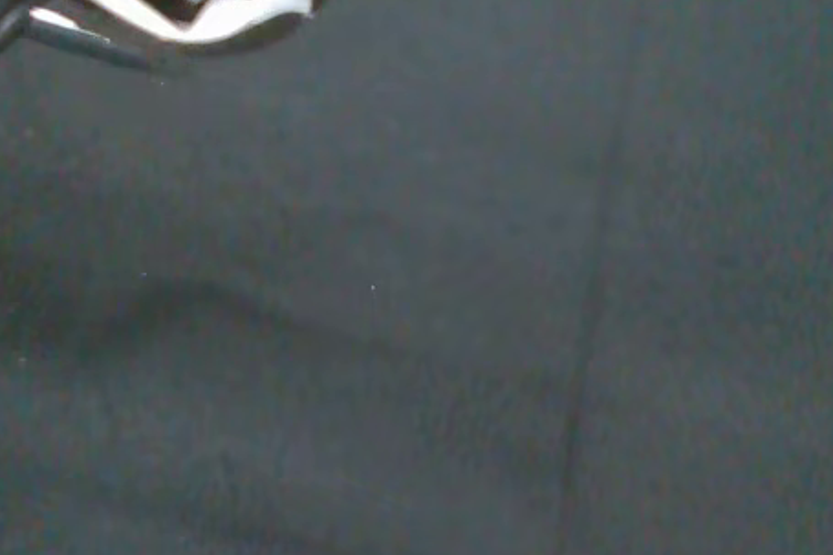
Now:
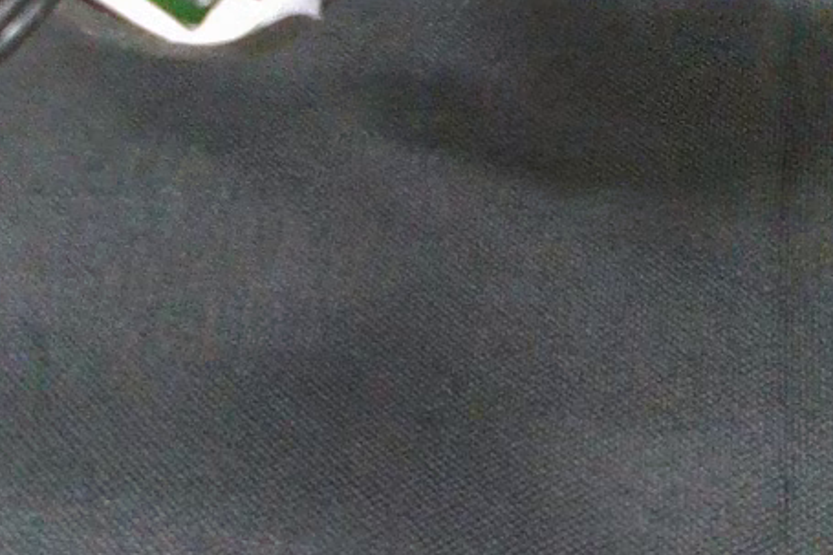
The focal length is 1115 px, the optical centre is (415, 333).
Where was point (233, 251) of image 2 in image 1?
[317, 428]
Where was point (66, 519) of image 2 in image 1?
[242, 551]
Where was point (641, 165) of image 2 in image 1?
[510, 408]
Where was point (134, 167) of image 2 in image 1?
[269, 378]
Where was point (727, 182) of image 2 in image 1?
[548, 422]
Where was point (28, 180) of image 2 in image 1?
[217, 379]
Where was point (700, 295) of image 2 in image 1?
[530, 476]
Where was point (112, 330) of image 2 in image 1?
[260, 462]
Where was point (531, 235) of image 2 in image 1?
[457, 437]
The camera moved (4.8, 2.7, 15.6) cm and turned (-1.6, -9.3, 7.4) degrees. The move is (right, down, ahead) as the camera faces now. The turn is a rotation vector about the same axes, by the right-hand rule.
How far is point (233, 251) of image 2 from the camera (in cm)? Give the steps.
Match in image 1: (317, 428)
Lens distortion: small
Without the rotation = (317, 428) rotated by (1.6, 9.3, -7.4) degrees = (509, 397)
Parallax in x = 509 - 233 = 276 px
Pixels from centre = 509 - 415 = 94 px
Depth = (focal length * move right - pixels from centre * move ahead) / parallax = (1115 * 4.8 - 94 * 15.6) / 276 = (5352 - 1466.4) / 276 = 3885.6 / 276 = 14.1 cm
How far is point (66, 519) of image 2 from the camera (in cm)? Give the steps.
Match in image 1: (242, 551)
Lens distortion: small
Without the rotation = (242, 551) rotated by (1.6, 9.3, -7.4) degrees = (451, 525)
Parallax in x = 451 - 66 = 385 px
Pixels from centre = 451 - 415 = 36 px
Depth = (focal length * move right - pixels from centre * move ahead) / parallax = (1115 * 4.8 - 36 * 15.6) / 385 = (5352 - 561.6) / 385 = 4790.4 / 385 = 12.4 cm
